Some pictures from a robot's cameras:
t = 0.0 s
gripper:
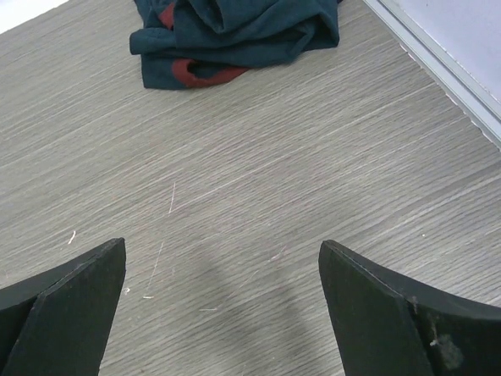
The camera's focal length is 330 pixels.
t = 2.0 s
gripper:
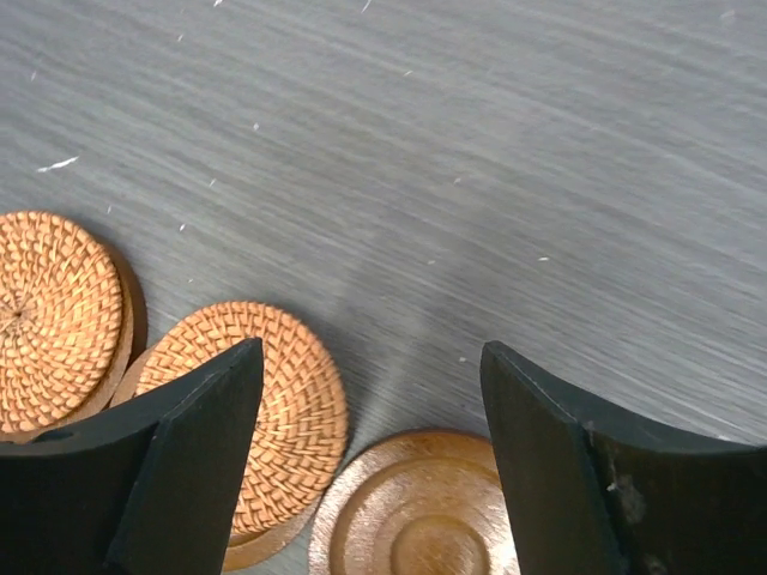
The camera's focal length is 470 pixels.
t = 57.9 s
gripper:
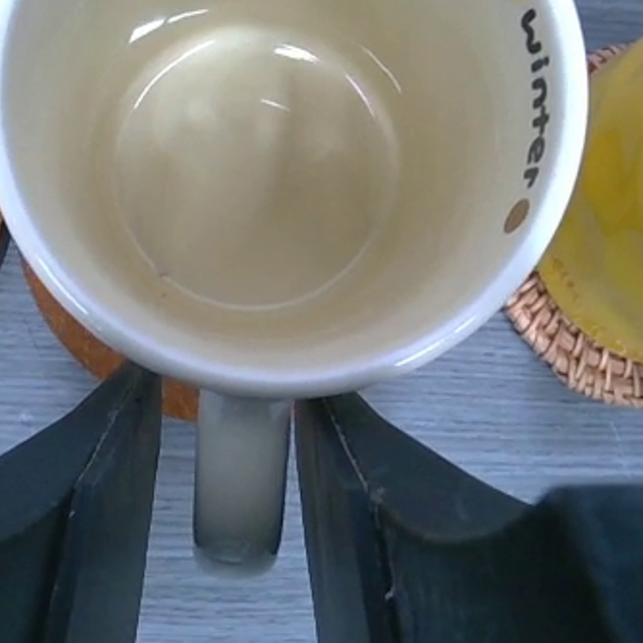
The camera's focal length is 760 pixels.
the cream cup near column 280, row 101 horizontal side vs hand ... right
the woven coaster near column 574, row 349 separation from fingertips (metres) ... 0.11
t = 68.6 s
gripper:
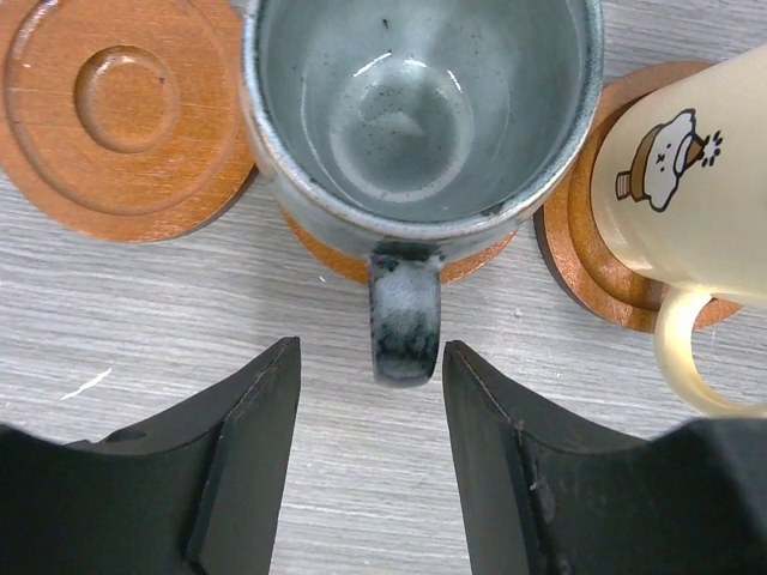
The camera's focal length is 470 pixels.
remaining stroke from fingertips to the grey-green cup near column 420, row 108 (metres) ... 0.09
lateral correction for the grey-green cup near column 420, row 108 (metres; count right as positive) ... 0.02
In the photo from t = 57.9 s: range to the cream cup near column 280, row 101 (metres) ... 0.15
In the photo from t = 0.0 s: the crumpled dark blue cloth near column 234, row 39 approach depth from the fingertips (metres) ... 0.20
